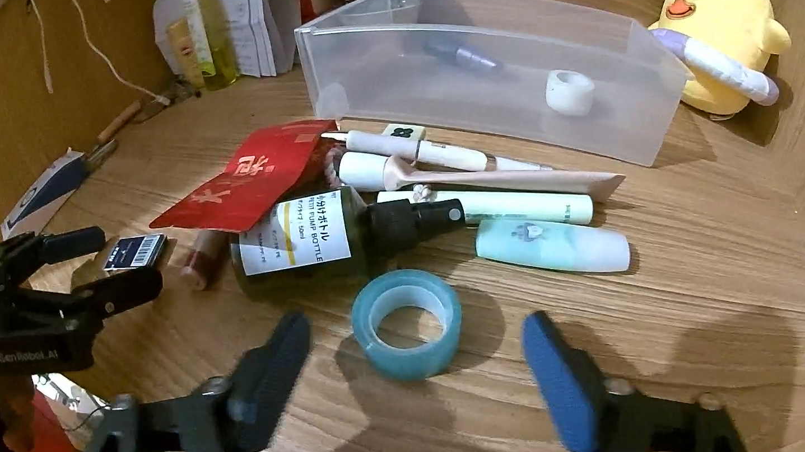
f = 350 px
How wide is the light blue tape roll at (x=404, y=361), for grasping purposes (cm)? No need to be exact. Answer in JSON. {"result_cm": 4}
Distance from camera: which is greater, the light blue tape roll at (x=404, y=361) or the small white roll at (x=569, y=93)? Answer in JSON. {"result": "small white roll"}
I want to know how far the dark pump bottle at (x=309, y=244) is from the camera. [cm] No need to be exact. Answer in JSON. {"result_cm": 12}
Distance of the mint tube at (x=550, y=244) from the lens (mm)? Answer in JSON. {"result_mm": 142}
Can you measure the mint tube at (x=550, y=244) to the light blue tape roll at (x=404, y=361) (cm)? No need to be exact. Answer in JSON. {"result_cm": 8}
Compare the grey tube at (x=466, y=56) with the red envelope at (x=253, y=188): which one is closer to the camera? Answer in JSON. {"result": "red envelope"}
